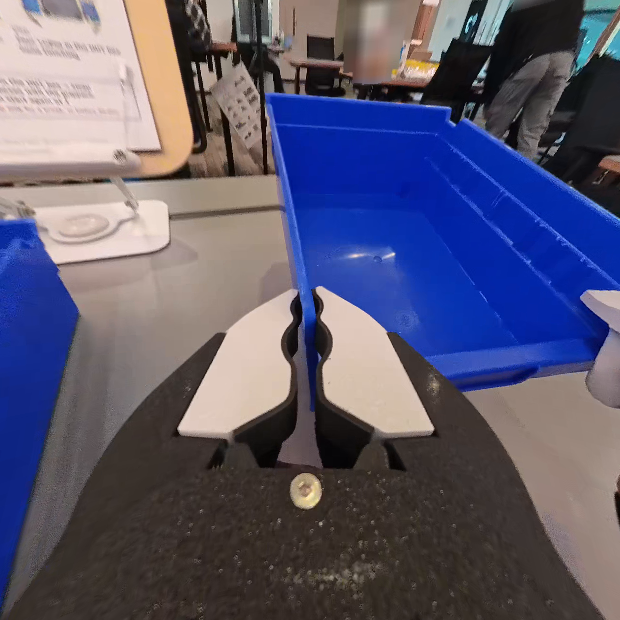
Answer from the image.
(1) What is the depth value of the standing person @ <530, 84> in cm? Format: JSON
Solution: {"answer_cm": 182.5}
(2) I'd like the distance from the camera to the empty blue plastic bin @ <419, 268>. Give it in cm. Format: JSON
Solution: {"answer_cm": 27.0}
(3) From where the camera is, is the white stand @ <107, 231> the more distant one compared to pixel <590, 491>? Format: JSON
Solution: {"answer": true}
(4) Which one is deeper in the image, pixel <558, 401> or pixel <589, 537>? Format: JSON
Solution: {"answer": "pixel <558, 401>"}
(5) What's the distance from my viewpoint to pixel <18, 210> in cm? Format: JSON
Solution: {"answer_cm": 36.2}
(6) Report the depth value at pixel <280, 342>. Give it in cm. Format: JSON
Solution: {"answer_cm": 9.0}
